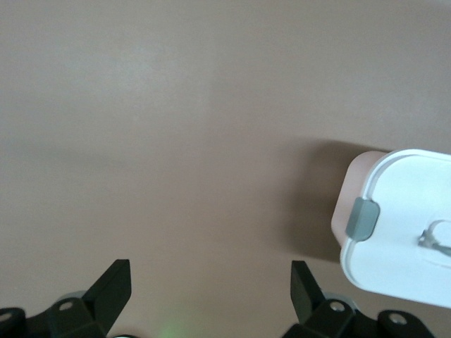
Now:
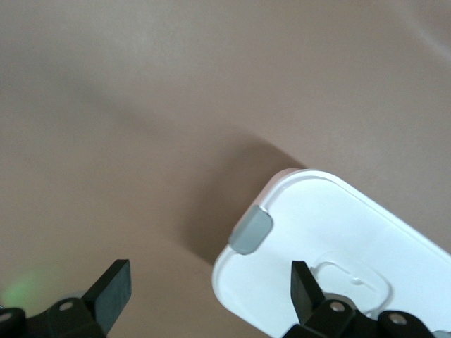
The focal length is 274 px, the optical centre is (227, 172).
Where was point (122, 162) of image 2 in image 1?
[217, 204]
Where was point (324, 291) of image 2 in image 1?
[444, 246]
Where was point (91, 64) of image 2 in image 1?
[166, 136]
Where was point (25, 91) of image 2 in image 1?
[123, 178]
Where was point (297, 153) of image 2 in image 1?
[360, 138]
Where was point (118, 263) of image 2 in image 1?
on the gripper
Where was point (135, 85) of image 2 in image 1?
[206, 138]
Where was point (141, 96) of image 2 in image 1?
[214, 145]
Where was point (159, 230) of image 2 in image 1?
[267, 247]
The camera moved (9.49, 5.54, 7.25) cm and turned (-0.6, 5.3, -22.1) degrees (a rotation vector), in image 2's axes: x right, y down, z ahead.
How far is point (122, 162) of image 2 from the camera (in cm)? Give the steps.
Same point in image 1: (217, 204)
Lens distortion: small
With the camera's turn undone = (217, 204) rotated by (0.6, -5.3, 22.1) degrees = (181, 190)
Disparity in x = 181 - 122 = 59 px
Pixels from centre = 181 - 227 = -46 px
Depth = (focal length * move right - pixels from centre * move ahead) / disparity = (274 * 9.49 - (-46) * 7.25) / 59 = (2600.26 - (-333.5)) / 59 = 2933.76 / 59 = 49.7 cm
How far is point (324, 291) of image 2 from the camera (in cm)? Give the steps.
Same point in image 1: (444, 246)
Lens distortion: small
With the camera's turn undone = (444, 246) rotated by (0.6, -5.3, 22.1) degrees = (366, 305)
Disparity in x = 366 - 324 = 42 px
Pixels from centre = 366 - 227 = 139 px
Depth = (focal length * move right - pixels from centre * move ahead) / disparity = (274 * 9.49 - 139 * 7.25) / 42 = (2600.26 - 1007.75) / 42 = 1592.51 / 42 = 37.9 cm
